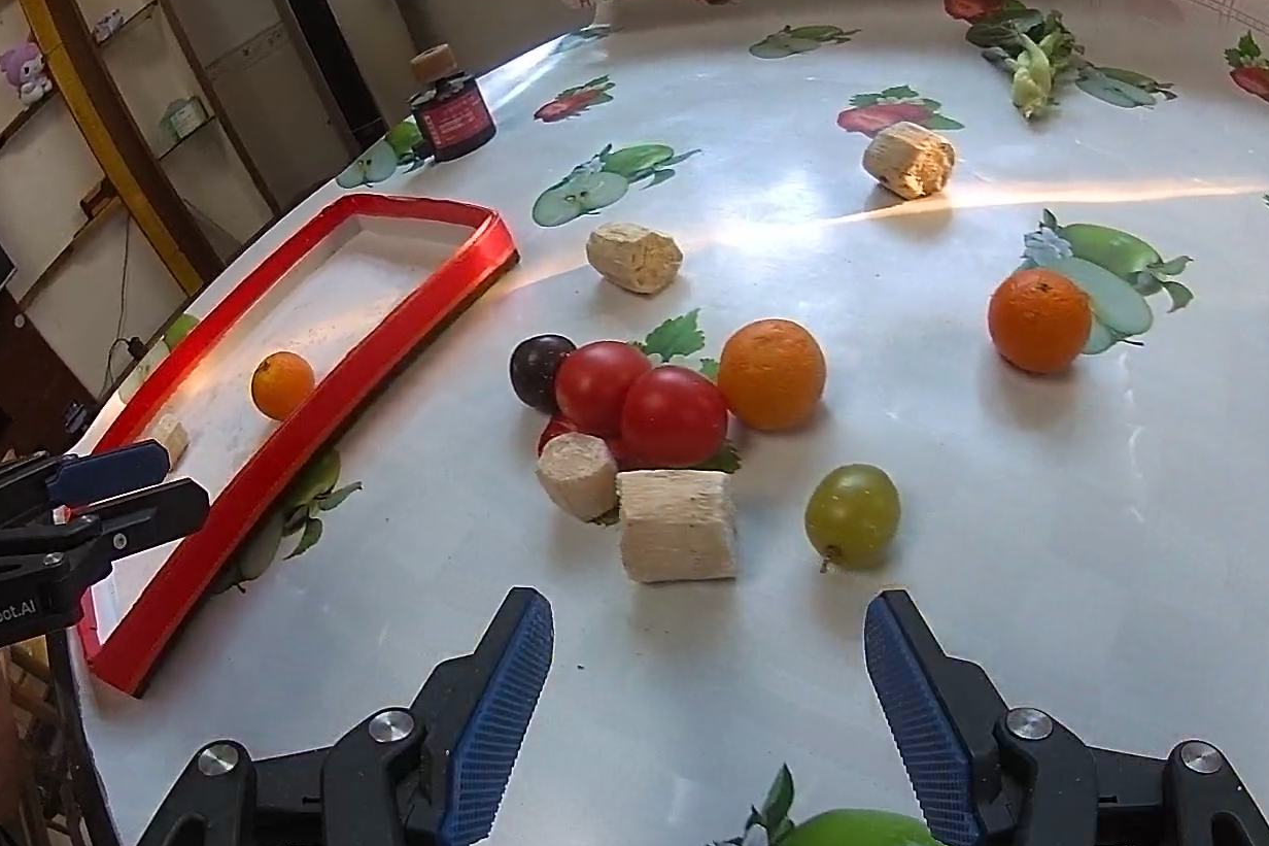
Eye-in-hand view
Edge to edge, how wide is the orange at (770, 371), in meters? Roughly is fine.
Looks like 0.03 m.
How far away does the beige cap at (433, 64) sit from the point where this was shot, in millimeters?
It's roughly 392 mm from the lens.
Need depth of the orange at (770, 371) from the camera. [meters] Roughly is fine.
It's 0.19 m away.
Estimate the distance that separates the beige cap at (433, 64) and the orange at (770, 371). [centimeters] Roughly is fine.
Around 40 cm, point to point.
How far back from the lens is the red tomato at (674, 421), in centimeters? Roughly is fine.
19 cm, roughly.
